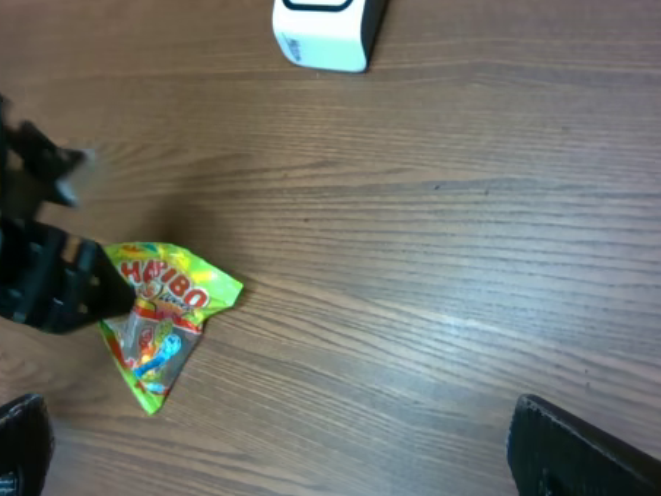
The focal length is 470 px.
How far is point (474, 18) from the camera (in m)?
0.425
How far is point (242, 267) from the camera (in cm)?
47.4
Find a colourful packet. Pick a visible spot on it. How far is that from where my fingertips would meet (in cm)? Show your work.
Where the fingertips would meet: pixel (276, 419), depth ≈ 9.5 cm
Colourful packet: pixel (186, 291), depth ≈ 45.5 cm
Forward = object depth − fingertip depth = 45.5 − 9.5 = 36.0 cm
Right of the fingertips ≈ -8.7 cm
Down from the fingertips ≈ 0.9 cm
Straight-line distance = √(forward² + right² + down²) = √(36.0² + (-8.7)² + 0.9²) = 37.0 cm
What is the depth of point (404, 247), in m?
0.411
